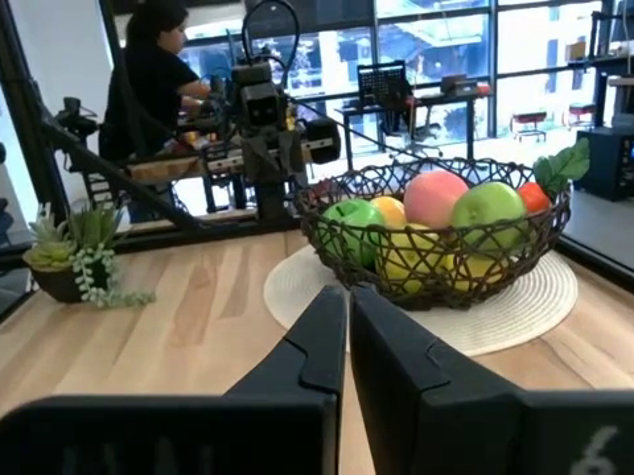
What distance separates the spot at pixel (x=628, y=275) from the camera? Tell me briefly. About 0.45 m from the camera.
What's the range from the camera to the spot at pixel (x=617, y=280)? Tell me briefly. Roughly 0.46 m from the viewpoint.
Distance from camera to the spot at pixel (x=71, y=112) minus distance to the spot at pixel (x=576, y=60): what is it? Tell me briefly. Looks like -2.10 m.
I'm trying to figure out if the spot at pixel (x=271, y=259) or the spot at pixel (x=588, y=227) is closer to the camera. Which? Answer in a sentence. The spot at pixel (x=271, y=259) is closer to the camera.
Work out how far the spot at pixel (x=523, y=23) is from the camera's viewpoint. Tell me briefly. Depth: 3.86 m.
